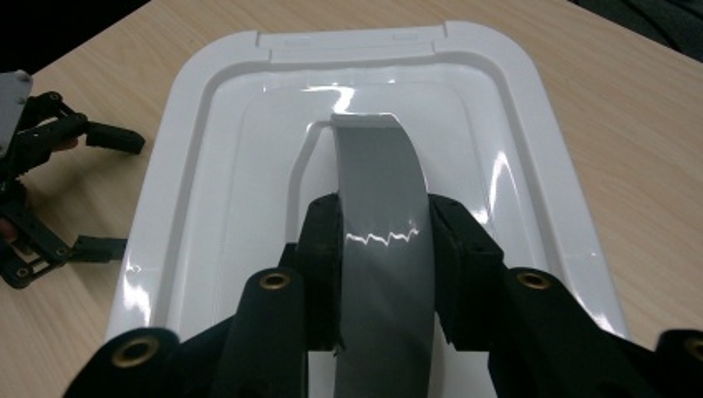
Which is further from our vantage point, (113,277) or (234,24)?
(234,24)

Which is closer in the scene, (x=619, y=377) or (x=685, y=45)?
(x=619, y=377)

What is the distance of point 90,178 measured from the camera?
312 millimetres

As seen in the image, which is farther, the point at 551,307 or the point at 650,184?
the point at 650,184

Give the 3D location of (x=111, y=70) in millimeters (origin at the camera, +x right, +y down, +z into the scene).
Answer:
(-243, -130, 363)

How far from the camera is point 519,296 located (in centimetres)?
6.6

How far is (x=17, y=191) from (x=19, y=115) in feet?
0.170

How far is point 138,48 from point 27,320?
10.63 inches

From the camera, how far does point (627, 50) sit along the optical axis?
34.1 cm

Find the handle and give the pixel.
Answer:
(382,218)

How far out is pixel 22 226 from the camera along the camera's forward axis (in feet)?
0.743

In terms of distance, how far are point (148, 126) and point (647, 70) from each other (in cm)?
46.3

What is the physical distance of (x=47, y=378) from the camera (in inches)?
9.68

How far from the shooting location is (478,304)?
7.6cm

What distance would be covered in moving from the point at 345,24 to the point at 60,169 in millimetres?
301

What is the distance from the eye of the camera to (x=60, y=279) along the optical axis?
10.85 inches

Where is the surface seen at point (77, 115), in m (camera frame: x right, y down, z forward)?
(-0.213, -0.065, 0.278)

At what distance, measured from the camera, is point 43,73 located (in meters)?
0.366
